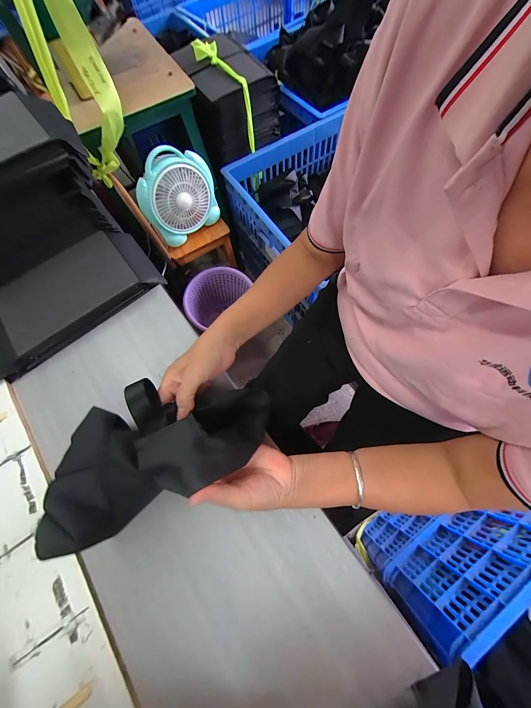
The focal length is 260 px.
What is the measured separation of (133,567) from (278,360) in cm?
38.5

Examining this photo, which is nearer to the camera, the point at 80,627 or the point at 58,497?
the point at 58,497

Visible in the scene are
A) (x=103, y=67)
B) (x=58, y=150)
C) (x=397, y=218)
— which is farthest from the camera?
(x=103, y=67)

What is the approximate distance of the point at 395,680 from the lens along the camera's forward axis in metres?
0.27

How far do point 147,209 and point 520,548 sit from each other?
3.852 feet

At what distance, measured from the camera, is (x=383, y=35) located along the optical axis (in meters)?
0.18

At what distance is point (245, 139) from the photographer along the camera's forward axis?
0.97 meters

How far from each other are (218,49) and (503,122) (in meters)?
1.16

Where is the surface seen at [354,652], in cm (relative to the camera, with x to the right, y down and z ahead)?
(9.8, 32.8, 28.2)

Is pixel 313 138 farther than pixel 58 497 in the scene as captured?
Yes

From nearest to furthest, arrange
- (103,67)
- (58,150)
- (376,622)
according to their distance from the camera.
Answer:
(376,622)
(58,150)
(103,67)

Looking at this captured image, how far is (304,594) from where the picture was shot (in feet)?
1.01

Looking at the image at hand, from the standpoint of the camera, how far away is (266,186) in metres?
1.03

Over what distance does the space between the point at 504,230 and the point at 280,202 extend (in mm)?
928

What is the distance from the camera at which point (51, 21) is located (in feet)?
1.82

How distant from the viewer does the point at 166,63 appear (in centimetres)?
69.4

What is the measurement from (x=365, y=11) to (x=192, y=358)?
4.833 ft

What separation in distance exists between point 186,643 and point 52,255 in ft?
1.98

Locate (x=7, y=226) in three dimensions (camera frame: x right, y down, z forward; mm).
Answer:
(-384, -190, 382)

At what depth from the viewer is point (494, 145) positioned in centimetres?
13.7

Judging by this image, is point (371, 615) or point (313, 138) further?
point (313, 138)

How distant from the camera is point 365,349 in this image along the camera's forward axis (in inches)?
16.03

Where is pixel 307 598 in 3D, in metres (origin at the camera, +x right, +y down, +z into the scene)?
(0.051, 0.292, 0.307)
